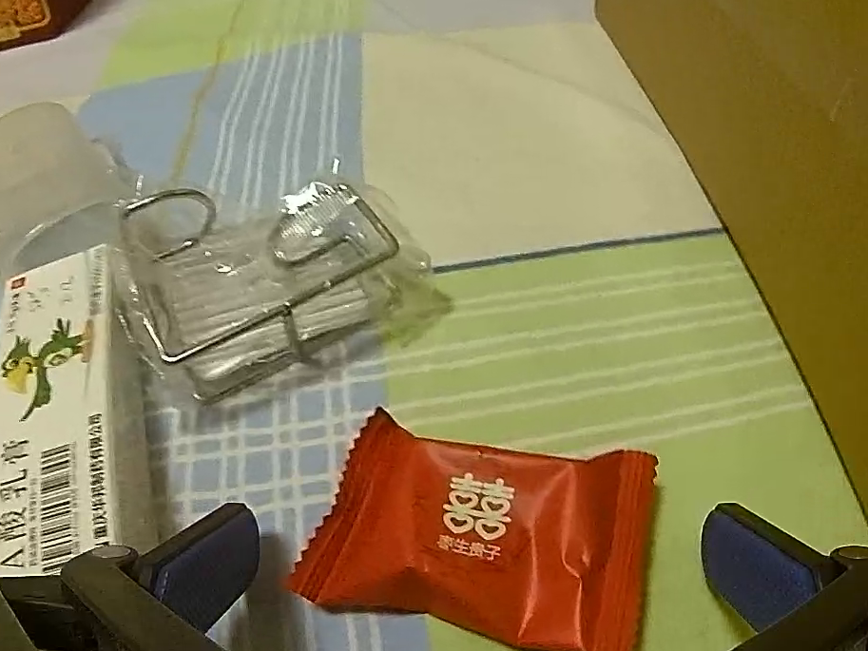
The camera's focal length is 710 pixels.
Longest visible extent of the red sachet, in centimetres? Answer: approx. 6.6 cm
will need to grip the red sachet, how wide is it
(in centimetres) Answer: approx. 3.8 cm
